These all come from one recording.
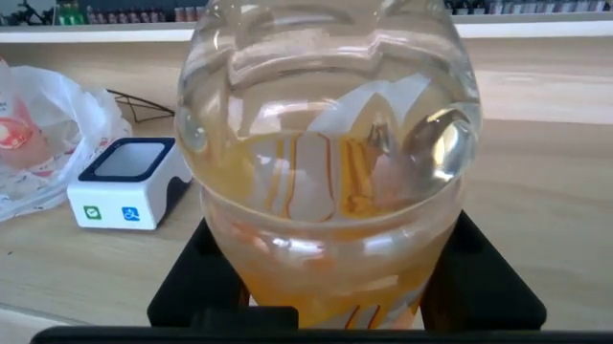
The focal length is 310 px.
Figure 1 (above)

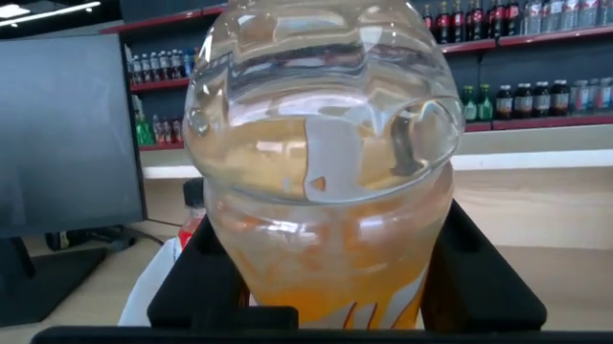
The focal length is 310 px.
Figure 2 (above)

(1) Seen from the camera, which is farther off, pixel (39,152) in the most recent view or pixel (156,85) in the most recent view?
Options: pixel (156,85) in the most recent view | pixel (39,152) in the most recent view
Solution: pixel (156,85) in the most recent view
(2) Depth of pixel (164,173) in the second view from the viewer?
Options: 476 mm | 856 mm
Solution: 476 mm
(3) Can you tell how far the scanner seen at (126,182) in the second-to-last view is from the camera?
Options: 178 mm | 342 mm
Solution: 342 mm
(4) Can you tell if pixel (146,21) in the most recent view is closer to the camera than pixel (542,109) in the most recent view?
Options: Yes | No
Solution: No
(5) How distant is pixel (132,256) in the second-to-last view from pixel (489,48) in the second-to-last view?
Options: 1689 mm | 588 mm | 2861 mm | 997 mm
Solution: 588 mm
